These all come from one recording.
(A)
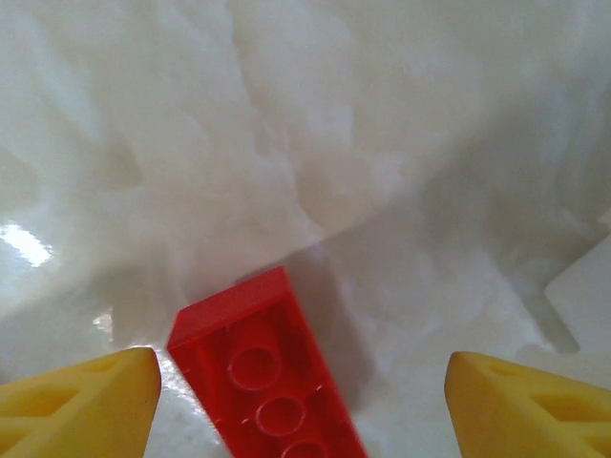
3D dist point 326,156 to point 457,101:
4.1 cm.
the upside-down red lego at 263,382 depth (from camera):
9.3 cm.
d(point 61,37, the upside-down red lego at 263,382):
9.6 cm.
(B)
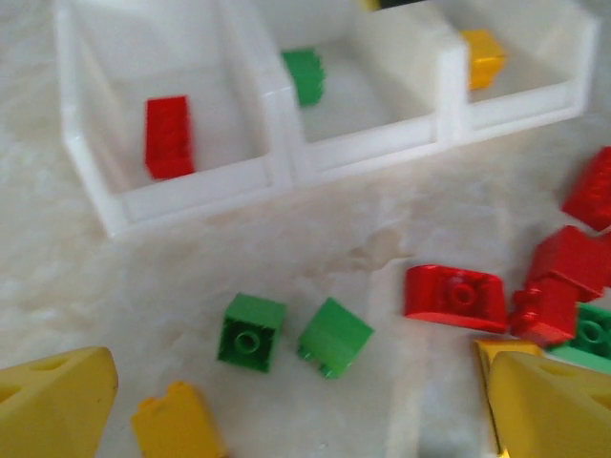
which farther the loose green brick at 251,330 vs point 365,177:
Point 365,177.
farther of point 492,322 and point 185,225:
Point 185,225.
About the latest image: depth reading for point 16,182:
28.0 cm.
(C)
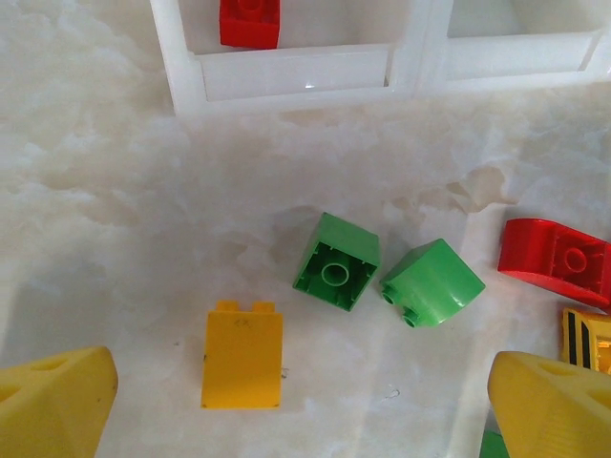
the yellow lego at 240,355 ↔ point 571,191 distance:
22.5 cm.
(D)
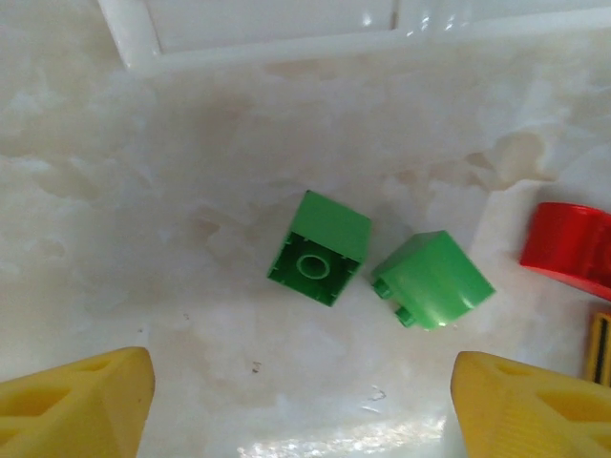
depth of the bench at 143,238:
16.8 cm.
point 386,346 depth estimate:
17.3 cm.
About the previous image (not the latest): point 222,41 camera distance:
20.4 cm.
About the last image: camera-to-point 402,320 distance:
16.5 cm.
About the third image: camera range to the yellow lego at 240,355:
15.2 cm.
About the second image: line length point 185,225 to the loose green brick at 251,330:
9.9 cm.
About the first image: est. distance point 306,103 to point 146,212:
5.2 cm.
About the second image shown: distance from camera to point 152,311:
23.9 cm.
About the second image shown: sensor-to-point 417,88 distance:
27.5 cm.
